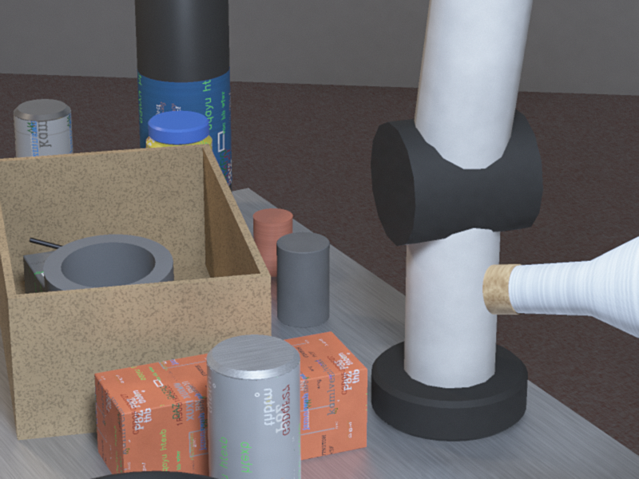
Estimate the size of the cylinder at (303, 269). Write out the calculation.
True size ~ 8.2 cm
Endpoints: (303, 232), (303, 326)
Size in the image = 326 - 232 = 94 px
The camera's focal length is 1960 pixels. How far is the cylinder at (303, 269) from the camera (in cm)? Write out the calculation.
Distance from the camera = focal length * true size / size in the image = 1960 * 8.2 / 94 = 171.0 cm
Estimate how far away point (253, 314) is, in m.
1.517
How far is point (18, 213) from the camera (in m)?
1.757
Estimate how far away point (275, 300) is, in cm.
175.2
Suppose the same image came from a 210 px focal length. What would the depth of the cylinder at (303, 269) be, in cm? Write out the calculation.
Distance from the camera = focal length * true size / size in the image = 210 * 8.2 / 94 = 18.3 cm
